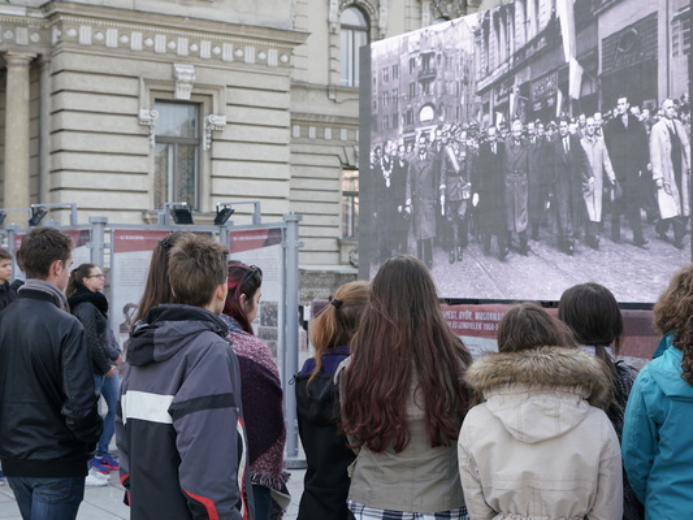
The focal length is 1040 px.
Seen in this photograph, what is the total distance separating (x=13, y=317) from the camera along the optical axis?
16.6 ft

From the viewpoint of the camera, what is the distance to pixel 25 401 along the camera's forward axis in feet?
16.2

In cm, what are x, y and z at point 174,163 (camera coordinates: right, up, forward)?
(-375, 212, 2257)

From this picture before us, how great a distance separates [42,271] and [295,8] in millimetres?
24032

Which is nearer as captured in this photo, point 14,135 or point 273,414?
point 273,414

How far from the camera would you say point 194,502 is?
12.2ft

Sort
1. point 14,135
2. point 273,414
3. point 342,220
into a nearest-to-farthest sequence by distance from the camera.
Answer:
point 273,414 → point 14,135 → point 342,220

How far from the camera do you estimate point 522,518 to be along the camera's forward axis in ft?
12.4

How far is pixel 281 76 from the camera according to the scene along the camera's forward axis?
76.9ft

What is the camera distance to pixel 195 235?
427 centimetres

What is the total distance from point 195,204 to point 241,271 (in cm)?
1812

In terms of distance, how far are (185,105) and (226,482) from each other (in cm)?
1959

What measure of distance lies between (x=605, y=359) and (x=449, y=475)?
0.93 metres

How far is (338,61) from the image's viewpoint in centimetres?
2894

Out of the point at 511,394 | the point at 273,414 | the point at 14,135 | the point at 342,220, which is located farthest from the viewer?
the point at 342,220

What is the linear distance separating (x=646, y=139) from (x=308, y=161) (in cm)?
1932

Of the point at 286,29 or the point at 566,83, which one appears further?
the point at 286,29

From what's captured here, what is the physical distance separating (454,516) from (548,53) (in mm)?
7876

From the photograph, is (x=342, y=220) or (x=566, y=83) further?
(x=342, y=220)

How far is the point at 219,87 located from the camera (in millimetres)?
22475

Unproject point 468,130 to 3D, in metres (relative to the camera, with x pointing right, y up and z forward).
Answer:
(1.44, 1.52, 12.25)

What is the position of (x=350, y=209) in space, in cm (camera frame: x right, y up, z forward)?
(11, 144, 2989)

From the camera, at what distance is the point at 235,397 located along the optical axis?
3876 millimetres
